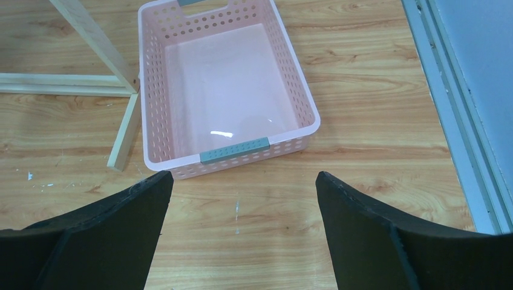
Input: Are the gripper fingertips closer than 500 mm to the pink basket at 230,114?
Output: yes
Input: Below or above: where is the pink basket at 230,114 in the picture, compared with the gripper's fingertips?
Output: above
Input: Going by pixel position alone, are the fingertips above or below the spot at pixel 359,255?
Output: above
